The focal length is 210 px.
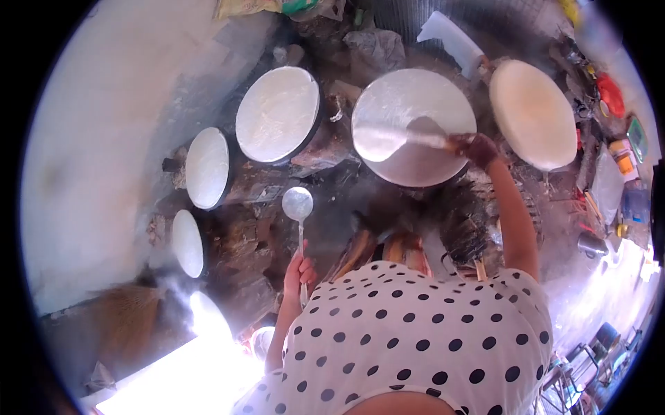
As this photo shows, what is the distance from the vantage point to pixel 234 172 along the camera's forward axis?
0.802 meters

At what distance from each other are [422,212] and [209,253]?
1267mm

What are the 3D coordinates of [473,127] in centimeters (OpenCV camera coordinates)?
(36.7, -24.3, 48.8)

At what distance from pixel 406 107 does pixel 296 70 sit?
0.420 m

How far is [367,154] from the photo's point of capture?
592 millimetres

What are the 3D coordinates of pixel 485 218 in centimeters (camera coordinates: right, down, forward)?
(44.8, 1.7, 56.9)

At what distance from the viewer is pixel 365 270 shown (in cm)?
44.4

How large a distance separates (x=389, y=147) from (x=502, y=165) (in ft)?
1.023

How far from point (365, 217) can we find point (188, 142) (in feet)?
4.436

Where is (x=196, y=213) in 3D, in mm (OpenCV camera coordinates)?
(-811, 3, 956)

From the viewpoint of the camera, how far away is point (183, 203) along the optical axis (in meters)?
1.249

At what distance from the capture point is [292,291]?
1.494ft

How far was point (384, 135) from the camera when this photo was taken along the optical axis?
0.571 metres

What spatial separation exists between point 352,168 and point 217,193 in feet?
2.977

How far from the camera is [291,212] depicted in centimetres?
61.0

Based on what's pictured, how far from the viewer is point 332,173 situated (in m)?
1.505

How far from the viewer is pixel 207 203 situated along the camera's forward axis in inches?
31.87
